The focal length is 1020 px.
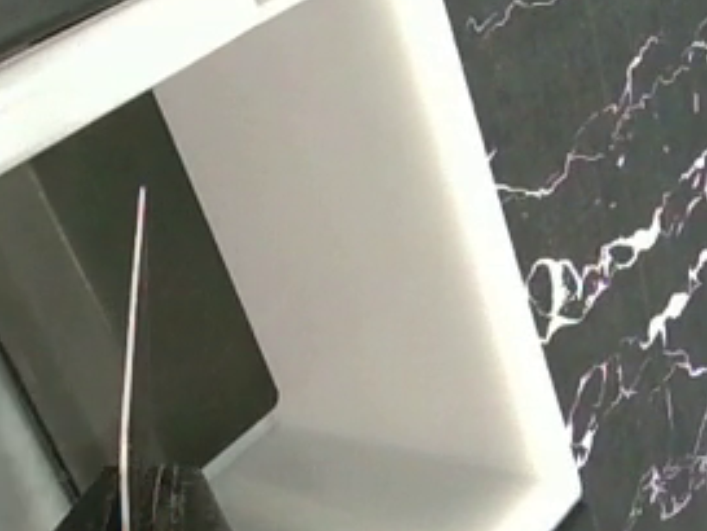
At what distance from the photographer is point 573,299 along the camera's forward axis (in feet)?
1.136

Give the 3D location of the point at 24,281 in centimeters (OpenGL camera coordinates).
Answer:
(-6.4, -0.3, -19.3)

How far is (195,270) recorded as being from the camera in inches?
8.54

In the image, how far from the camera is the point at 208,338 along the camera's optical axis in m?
0.221

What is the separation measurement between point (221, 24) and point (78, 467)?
0.342 ft

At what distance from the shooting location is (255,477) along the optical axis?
21.8 cm

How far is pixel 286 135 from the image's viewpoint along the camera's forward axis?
0.626 feet

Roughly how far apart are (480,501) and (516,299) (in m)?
0.040

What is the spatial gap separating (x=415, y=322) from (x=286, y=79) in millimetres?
50

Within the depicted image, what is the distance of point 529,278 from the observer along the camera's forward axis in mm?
328

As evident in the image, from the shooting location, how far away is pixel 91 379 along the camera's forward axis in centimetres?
20.5

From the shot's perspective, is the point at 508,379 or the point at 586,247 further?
the point at 586,247

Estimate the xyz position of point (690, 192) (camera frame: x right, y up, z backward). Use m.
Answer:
(0.121, 0.025, -0.397)

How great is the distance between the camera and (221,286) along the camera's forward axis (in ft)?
0.725

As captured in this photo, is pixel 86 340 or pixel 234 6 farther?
pixel 86 340

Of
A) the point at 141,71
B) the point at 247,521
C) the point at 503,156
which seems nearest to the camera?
the point at 141,71

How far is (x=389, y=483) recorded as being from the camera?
207 millimetres

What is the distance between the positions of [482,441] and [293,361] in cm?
4.6

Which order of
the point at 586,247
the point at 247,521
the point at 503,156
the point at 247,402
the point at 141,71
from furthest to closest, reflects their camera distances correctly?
1. the point at 586,247
2. the point at 503,156
3. the point at 247,402
4. the point at 247,521
5. the point at 141,71

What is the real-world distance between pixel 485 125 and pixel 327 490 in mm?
139

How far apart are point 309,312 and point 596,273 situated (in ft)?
0.557

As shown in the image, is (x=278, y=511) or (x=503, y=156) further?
(x=503, y=156)

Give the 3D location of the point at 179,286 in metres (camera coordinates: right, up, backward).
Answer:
(-0.037, -0.004, -0.215)
